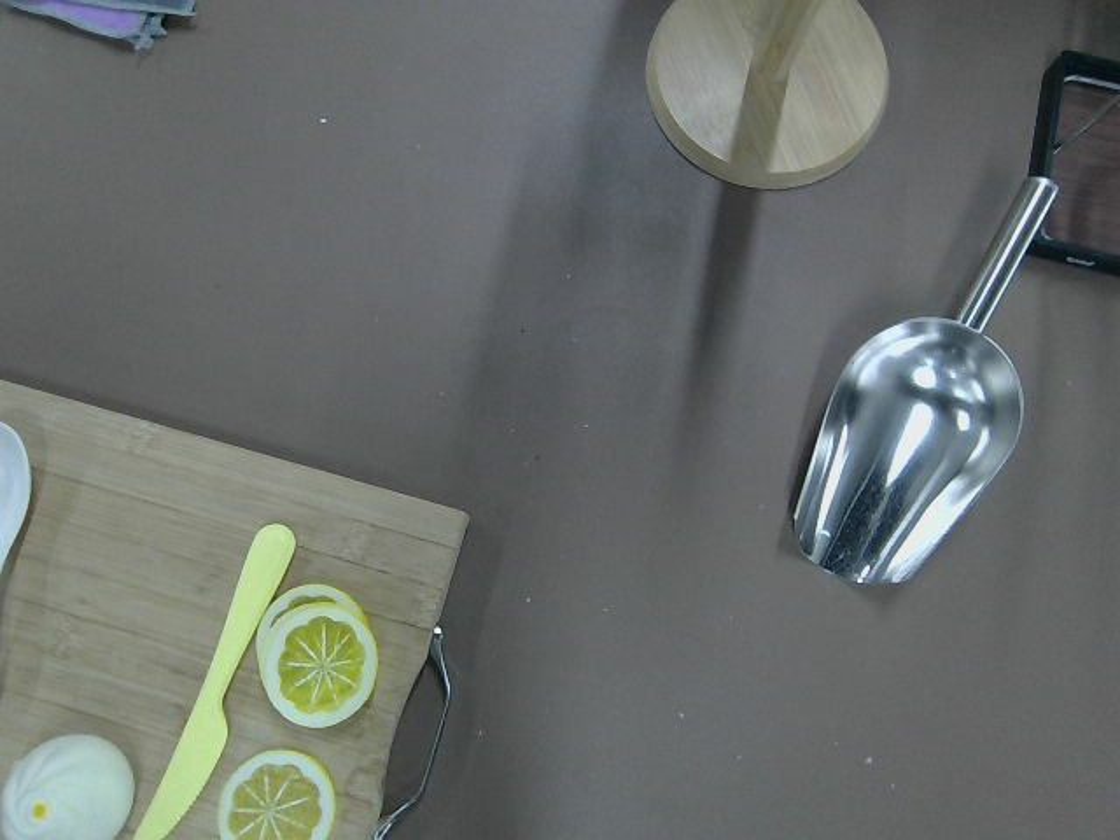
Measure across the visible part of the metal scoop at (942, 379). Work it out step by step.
True size ≈ 8.9 cm
Endpoints: (882, 332), (1018, 438)
Size in the image = √((1018 - 882)² + (438 - 332)²) = 172 px
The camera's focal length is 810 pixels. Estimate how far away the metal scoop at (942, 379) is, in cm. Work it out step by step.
Depth = focal length · true size / size in the image = 810 · 8.9 / 172 = 41.9 cm
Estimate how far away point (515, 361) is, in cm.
47.4
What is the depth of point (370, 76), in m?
0.509
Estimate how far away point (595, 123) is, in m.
0.504
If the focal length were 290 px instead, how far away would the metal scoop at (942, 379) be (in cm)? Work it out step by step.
Depth = focal length · true size / size in the image = 290 · 8.9 / 172 = 15.0 cm
